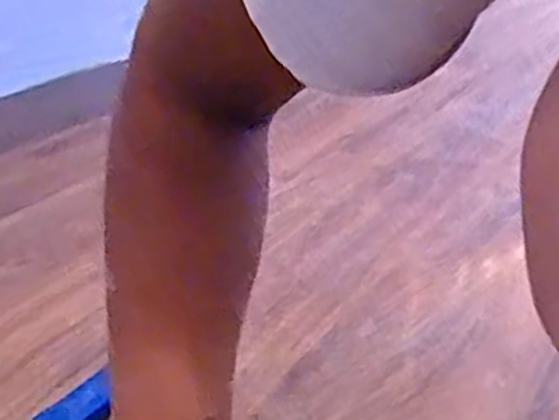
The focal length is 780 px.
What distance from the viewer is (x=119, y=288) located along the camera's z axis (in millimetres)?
407

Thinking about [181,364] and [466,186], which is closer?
[181,364]

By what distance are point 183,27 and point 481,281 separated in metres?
0.50

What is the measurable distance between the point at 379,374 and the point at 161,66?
35.4 centimetres

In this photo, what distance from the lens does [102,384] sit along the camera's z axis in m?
0.58

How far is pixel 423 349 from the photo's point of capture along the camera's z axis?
68.0cm

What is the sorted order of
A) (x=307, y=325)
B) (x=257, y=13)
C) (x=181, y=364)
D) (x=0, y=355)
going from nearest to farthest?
(x=257, y=13) → (x=181, y=364) → (x=0, y=355) → (x=307, y=325)

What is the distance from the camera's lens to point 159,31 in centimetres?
38.8

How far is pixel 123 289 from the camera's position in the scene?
1.338ft

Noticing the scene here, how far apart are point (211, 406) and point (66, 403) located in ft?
0.65

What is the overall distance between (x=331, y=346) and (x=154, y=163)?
1.051 ft

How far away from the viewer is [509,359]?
0.68m

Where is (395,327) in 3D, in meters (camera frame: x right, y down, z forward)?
(0.105, 0.107, 0.704)

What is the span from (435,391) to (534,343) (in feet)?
0.41

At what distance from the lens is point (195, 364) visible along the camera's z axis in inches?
15.94

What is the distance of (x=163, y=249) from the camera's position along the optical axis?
417 mm

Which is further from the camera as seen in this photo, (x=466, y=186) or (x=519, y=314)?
(x=466, y=186)

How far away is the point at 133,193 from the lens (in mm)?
407

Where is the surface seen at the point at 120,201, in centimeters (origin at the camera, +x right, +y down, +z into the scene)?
(-8.2, -0.4, 40.8)

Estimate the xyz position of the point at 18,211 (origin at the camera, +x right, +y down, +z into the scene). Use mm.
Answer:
(-273, 2, 824)

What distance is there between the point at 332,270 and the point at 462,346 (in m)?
0.15

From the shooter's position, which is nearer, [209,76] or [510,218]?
[209,76]

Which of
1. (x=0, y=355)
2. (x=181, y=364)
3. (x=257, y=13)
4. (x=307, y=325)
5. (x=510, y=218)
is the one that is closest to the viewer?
(x=257, y=13)
